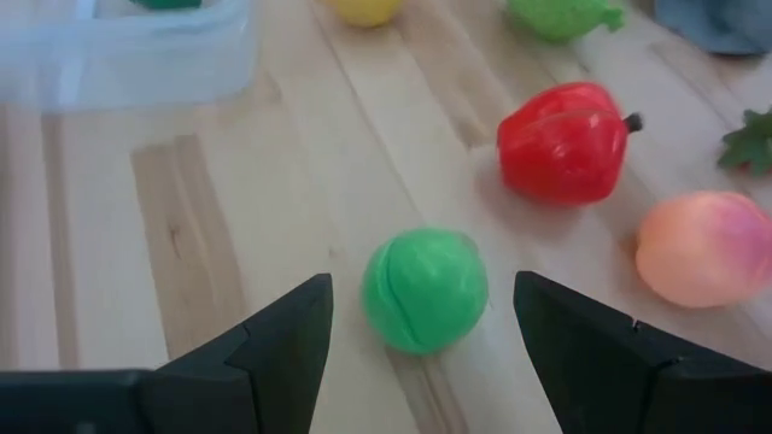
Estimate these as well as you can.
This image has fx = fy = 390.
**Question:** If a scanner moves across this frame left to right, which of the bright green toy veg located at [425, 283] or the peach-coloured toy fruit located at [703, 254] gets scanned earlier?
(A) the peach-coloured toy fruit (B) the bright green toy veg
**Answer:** B

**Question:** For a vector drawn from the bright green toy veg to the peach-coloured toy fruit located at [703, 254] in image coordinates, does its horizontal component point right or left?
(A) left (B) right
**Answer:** B

